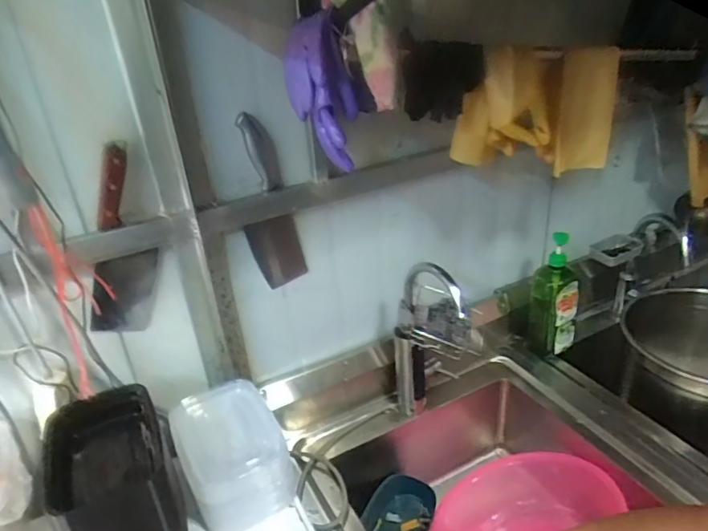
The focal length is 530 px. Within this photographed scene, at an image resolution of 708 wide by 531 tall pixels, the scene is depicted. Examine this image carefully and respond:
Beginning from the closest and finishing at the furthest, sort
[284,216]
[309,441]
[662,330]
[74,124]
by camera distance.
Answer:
[74,124], [284,216], [309,441], [662,330]

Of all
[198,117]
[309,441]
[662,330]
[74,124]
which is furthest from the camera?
[662,330]

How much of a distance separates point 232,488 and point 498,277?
0.73 metres

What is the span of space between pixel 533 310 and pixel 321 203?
1.947 feet

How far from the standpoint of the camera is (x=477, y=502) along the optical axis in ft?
3.44

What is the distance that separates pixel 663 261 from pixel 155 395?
1.21 metres

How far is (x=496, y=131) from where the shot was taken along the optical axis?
29.43 inches

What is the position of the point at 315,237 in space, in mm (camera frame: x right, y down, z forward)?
(-65, -47, 900)

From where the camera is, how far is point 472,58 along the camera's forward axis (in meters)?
0.71

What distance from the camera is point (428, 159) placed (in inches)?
34.75

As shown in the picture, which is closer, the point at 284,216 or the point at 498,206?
the point at 284,216

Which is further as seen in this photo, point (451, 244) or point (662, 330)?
point (662, 330)

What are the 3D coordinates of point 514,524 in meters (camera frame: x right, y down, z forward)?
(0.318, 0.512, 1.040)

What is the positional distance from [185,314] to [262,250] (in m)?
0.16

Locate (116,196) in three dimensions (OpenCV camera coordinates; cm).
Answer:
(-32.2, -9.3, 71.5)

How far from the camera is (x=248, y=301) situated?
0.90 meters

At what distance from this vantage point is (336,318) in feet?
3.28

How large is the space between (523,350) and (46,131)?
99.6 cm

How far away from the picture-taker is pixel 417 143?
2.795 ft

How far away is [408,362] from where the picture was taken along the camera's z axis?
1039mm

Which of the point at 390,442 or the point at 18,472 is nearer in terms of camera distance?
the point at 18,472

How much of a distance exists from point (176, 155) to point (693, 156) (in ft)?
3.61

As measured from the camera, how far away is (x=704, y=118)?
3.364 ft
